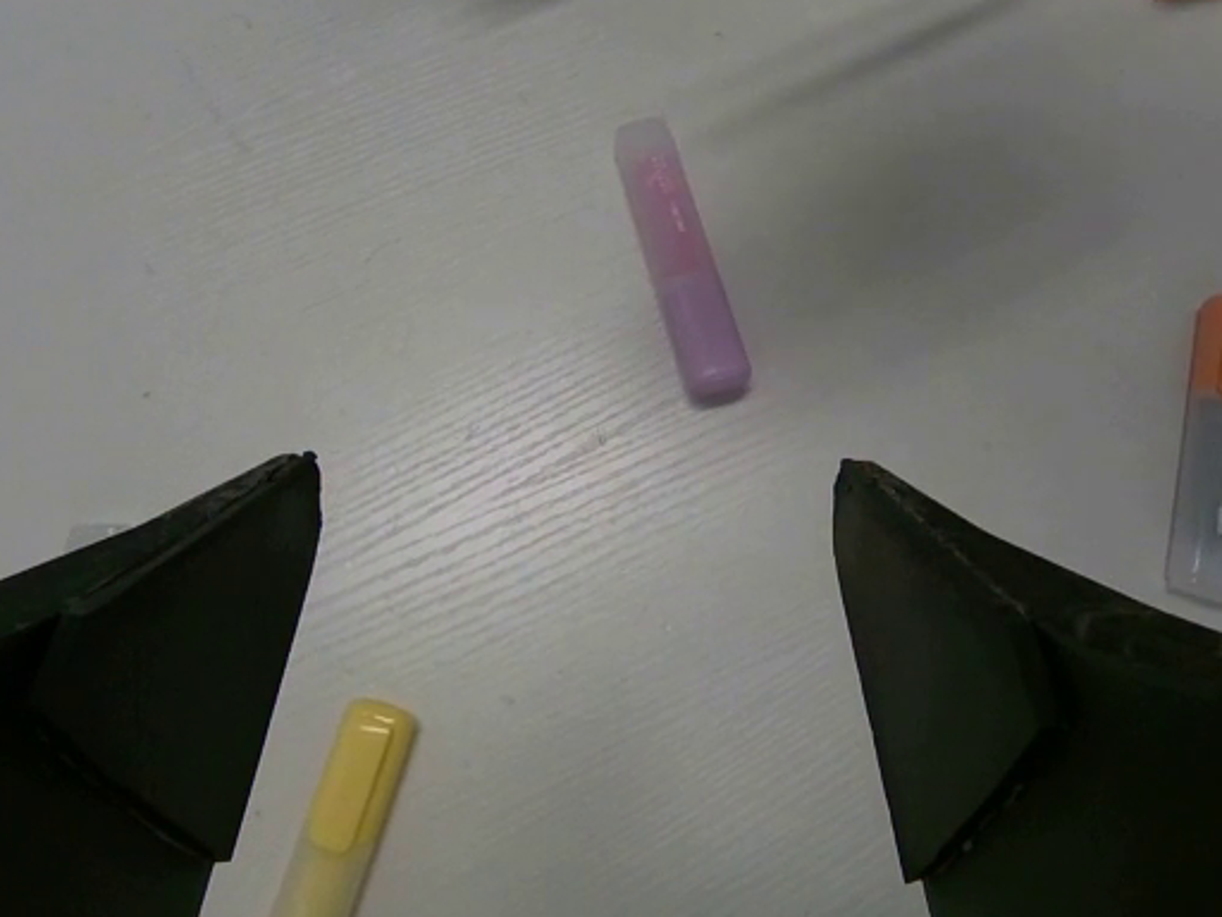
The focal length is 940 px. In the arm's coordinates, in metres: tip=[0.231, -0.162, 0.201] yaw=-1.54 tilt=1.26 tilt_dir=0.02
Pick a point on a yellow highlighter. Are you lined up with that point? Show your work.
Yellow highlighter: at (354, 794)
Spot straight below the gripper: (569, 621)
Offset right in the image ≈ -0.067 m
Offset up in the image ≈ -0.056 m
Image right, in the arm's axes = (cos(yaw), sin(yaw)) = (cos(-1.54), sin(-1.54)) = (0.031, -1.000)
Image up, in the arm's axes = (-sin(yaw), cos(yaw)) = (1.000, 0.031)
Move = offset right * image right + offset up * image up = -0.067 * (0.031, -1.000) + (-0.056) * (1.000, 0.031) = (-0.058, 0.065) m
New position = tip + move = (0.231, -0.162) + (-0.058, 0.065) = (0.173, -0.097) m
Length of the move = sqrt((-0.058)^2 + 0.065^2) = 0.087 m
Lined up (within 0.02 m)? 0.087 >= 0.02, so no
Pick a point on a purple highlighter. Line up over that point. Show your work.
Purple highlighter: at (679, 256)
Spot straight below the gripper: (569, 621)
Offset right in the image ≈ 0.039 m
Offset up in the image ≈ 0.132 m
Image right, in the arm's axes = (cos(yaw), sin(yaw)) = (cos(-1.54), sin(-1.54)) = (0.031, -1.000)
Image up, in the arm's axes = (-sin(yaw), cos(yaw)) = (1.000, 0.031)
Move = offset right * image right + offset up * image up = 0.039 * (0.031, -1.000) + 0.132 * (1.000, 0.031) = (0.133, -0.035) m
New position = tip + move = (0.231, -0.162) + (0.133, -0.035) = (0.364, -0.197) m
Length of the move = sqrt(0.133^2 + (-0.035)^2) = 0.138 m
Lined up before the move (within 0.02 m)? 0.138 >= 0.02, so no
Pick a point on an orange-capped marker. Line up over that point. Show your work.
Orange-capped marker: at (1213, 490)
Spot straight below the gripper: (569, 621)
Offset right in the image ≈ 0.230 m
Offset up in the image ≈ 0.045 m
Image right, in the arm's axes = (cos(yaw), sin(yaw)) = (cos(-1.54), sin(-1.54)) = (0.031, -1.000)
Image up, in the arm's axes = (-sin(yaw), cos(yaw)) = (1.000, 0.031)
Move = offset right * image right + offset up * image up = 0.230 * (0.031, -1.000) + 0.045 * (1.000, 0.031) = (0.052, -0.229) m
New position = tip + move = (0.231, -0.162) + (0.052, -0.229) = (0.283, -0.391) m
Length of the move = sqrt(0.052^2 + (-0.229)^2) = 0.235 m
Lined up before the move (within 0.02 m)? 0.235 >= 0.02, so no
